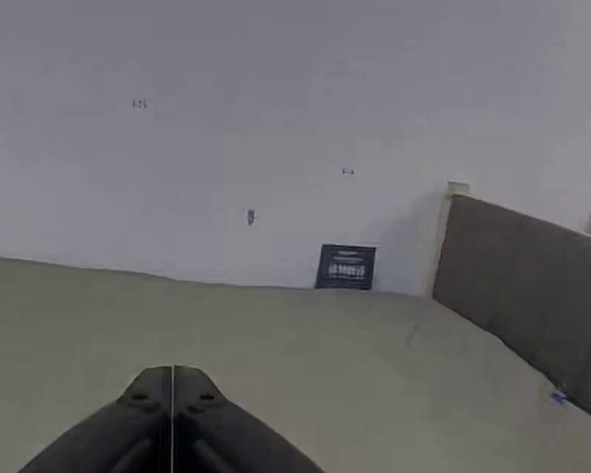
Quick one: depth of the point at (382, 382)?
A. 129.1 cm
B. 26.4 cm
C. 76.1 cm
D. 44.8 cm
C

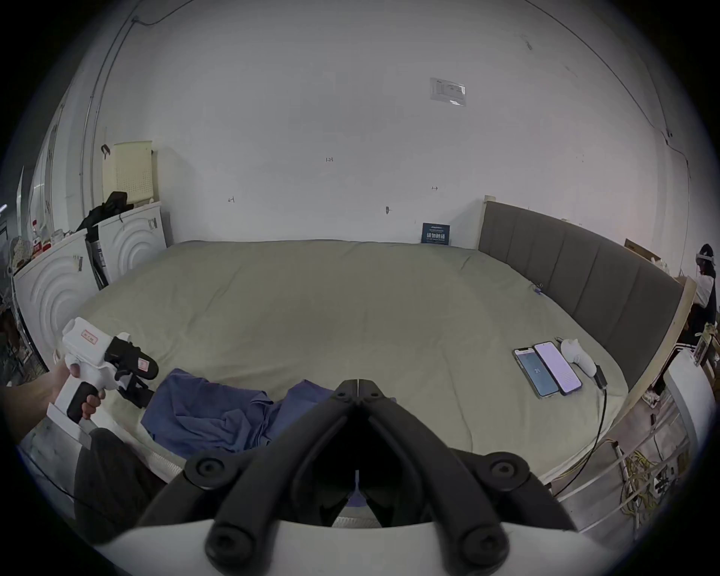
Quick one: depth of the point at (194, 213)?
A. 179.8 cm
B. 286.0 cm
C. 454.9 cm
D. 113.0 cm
D

